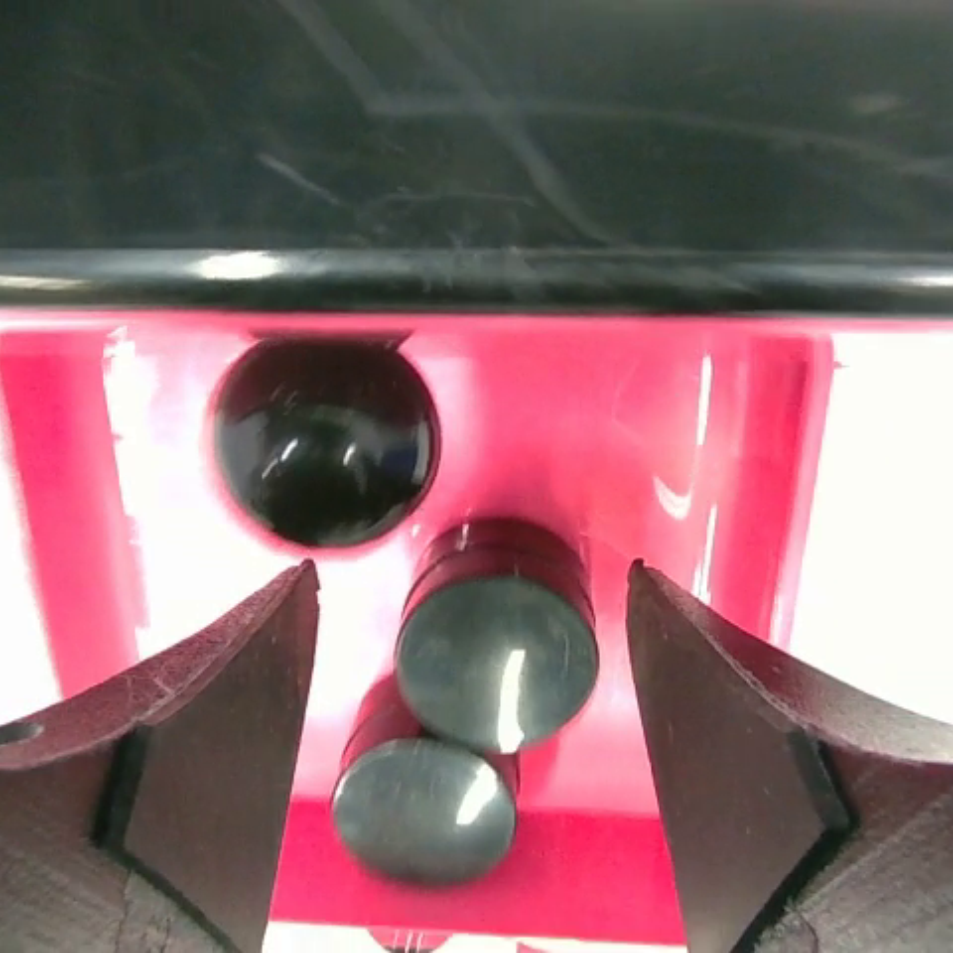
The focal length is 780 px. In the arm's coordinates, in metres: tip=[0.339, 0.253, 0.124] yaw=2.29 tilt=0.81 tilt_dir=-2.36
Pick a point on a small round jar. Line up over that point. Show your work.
Small round jar: pixel (495, 646)
Where the gripper would land: (477, 571)
Gap right in the image ≈ 0.004 m
Gap up in the image ≈ -0.017 m
Image right, in the arm's axes = (cos(yaw), sin(yaw)) = (cos(2.29), sin(2.29)) = (-0.659, 0.752)
Image up, in the arm's axes = (-sin(yaw), cos(yaw)) = (-0.752, -0.659)
Move = gap right × image right + gap up × image up = 0.004 × (-0.659, 0.752) + (-0.017) × (-0.752, -0.659) = (0.010, 0.014) m
Goal = tip + move = (0.339, 0.253) + (0.010, 0.014) = (0.349, 0.267) m
Length of the move = √(0.010² + 0.014²) = 0.017 m
Already lined up (within 0.02 m)? 0.017 < 0.02, so yes
